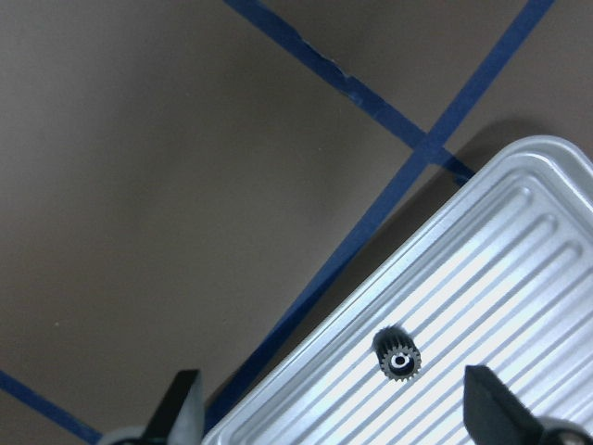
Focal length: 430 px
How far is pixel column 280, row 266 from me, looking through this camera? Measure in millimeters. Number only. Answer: 227
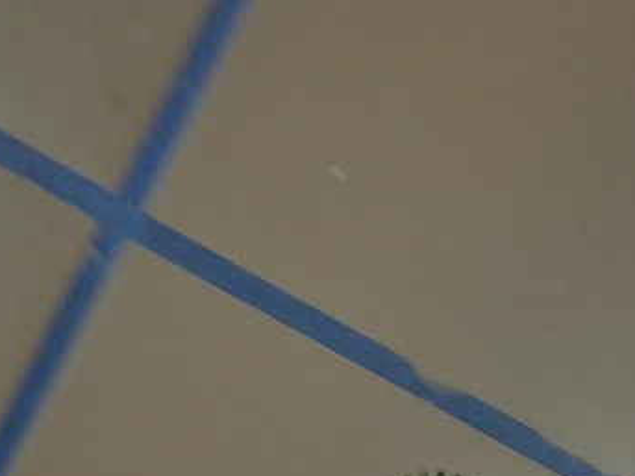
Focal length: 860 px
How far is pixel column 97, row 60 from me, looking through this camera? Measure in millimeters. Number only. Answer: 274
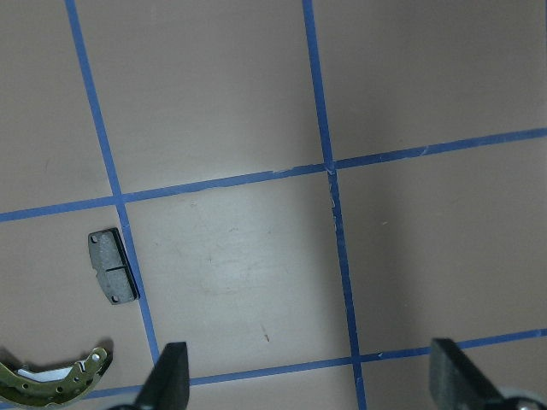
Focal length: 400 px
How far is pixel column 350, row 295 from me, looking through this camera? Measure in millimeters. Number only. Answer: 466
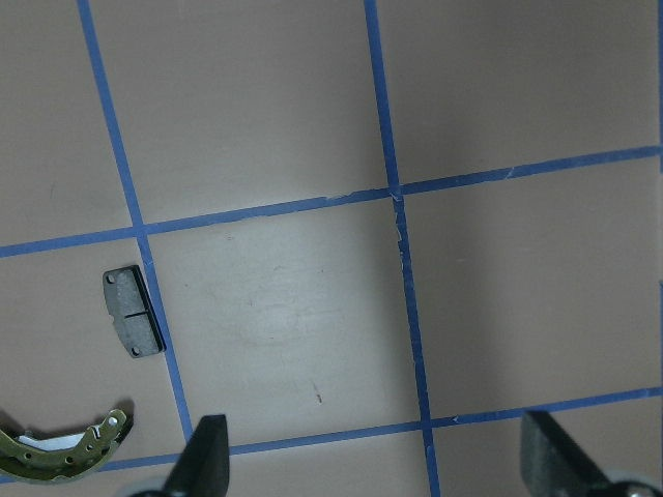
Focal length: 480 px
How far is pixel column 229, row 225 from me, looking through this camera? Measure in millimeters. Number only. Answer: 445
